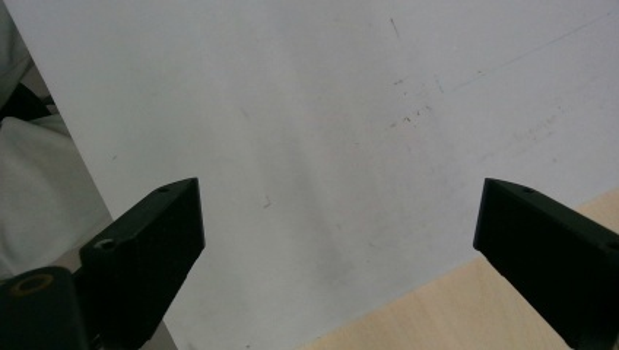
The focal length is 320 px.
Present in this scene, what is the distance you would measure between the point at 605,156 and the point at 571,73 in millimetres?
69

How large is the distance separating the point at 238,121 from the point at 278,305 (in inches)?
5.27

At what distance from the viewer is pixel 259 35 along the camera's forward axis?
0.22 m

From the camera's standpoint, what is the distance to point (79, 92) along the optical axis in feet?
0.71

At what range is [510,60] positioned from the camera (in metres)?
0.24

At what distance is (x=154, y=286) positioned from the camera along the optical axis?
0.237 feet

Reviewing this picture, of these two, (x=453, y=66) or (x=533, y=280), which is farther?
(x=453, y=66)

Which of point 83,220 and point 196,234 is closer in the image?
point 196,234

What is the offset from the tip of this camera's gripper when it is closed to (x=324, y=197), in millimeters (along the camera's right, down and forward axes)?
(3, 10, 116)

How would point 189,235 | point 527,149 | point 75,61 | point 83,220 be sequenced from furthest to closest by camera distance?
point 83,220, point 527,149, point 75,61, point 189,235

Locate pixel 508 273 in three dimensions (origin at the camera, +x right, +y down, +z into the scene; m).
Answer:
(0.055, 0.027, 0.087)

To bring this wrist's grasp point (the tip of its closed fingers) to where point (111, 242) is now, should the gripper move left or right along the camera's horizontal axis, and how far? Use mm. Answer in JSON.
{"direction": "left", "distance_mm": 49}

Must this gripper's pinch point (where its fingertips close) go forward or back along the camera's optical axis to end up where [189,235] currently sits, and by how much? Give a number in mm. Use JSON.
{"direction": "back", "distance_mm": 23}

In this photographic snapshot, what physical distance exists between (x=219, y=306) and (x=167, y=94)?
0.15 meters

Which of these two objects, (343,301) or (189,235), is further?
(343,301)

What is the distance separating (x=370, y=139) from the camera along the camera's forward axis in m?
0.23

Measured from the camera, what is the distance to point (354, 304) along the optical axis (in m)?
0.23

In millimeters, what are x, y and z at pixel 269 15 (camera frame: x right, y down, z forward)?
(-28, -113, 224)

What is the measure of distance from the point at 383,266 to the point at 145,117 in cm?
19.9

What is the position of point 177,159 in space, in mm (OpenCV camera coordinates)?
(-92, -10, 221)

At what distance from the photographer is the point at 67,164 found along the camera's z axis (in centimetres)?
34.3

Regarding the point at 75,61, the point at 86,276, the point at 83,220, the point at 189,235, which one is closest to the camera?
the point at 86,276

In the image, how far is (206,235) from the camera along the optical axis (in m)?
0.22

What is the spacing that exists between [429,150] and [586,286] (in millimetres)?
176

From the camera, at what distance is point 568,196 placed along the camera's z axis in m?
0.24

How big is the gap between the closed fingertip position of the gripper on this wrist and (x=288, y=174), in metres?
0.12

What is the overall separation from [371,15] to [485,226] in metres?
0.19
